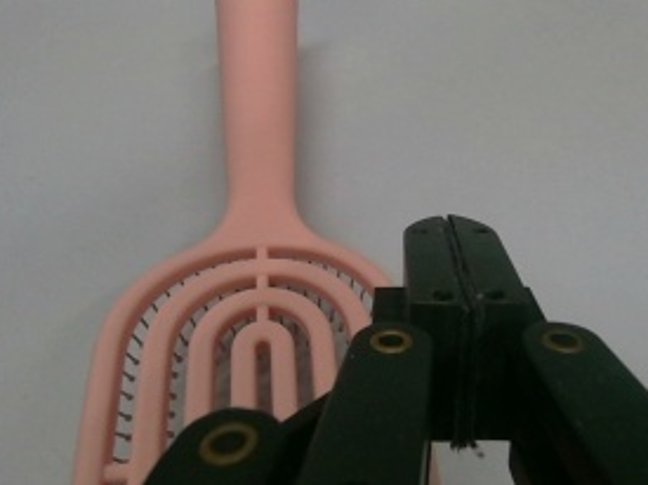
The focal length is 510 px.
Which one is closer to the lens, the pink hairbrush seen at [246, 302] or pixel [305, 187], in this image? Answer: the pink hairbrush seen at [246, 302]
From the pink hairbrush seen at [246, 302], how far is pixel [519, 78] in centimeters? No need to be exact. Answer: 15 centimeters
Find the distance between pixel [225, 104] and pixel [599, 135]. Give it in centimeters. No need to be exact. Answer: 14 centimeters
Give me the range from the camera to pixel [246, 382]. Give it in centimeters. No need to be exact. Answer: 10 centimeters
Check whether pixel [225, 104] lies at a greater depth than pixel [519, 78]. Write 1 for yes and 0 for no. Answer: 0
